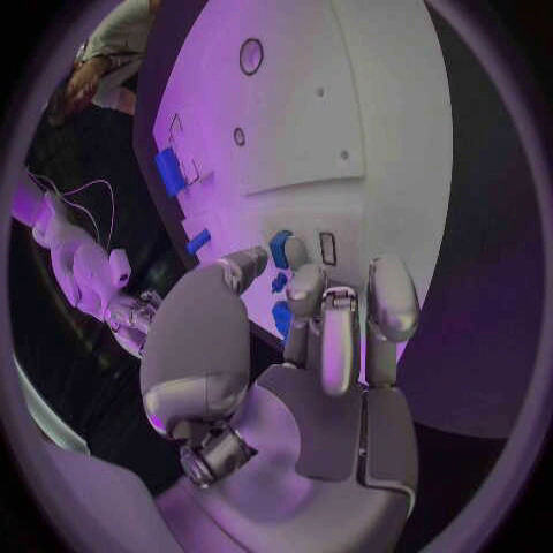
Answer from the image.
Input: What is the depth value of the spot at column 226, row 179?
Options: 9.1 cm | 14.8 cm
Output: 14.8 cm
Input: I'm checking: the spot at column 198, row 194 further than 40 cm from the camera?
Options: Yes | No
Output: No
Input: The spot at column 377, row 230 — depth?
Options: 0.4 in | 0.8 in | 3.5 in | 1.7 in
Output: 3.5 in
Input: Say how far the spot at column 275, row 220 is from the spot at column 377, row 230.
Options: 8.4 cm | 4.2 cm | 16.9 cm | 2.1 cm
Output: 8.4 cm
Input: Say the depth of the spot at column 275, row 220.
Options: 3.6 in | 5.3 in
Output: 5.3 in
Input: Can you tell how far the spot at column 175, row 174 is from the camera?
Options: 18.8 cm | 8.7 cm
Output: 18.8 cm
